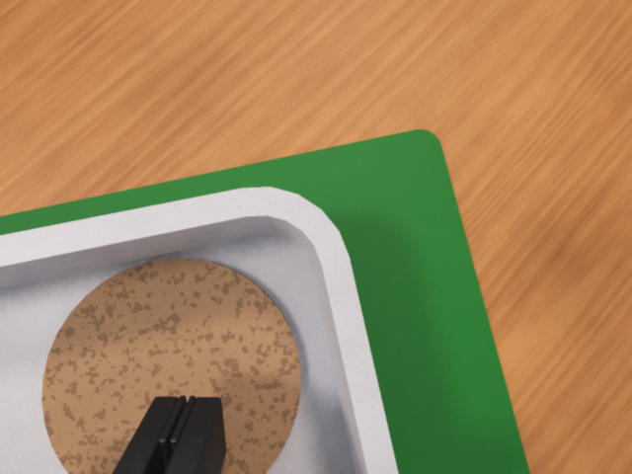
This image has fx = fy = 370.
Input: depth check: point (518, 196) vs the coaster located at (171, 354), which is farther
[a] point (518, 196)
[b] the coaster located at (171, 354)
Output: [a]
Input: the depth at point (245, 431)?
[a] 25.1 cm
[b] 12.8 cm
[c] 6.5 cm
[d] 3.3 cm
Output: [b]
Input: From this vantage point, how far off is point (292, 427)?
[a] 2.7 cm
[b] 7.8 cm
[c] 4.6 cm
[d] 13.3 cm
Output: [d]
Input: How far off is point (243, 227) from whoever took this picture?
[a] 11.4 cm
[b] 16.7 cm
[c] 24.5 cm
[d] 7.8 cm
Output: [a]
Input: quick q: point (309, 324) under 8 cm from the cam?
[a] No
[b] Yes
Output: [a]
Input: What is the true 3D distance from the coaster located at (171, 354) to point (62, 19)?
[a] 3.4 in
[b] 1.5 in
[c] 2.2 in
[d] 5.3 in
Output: [d]
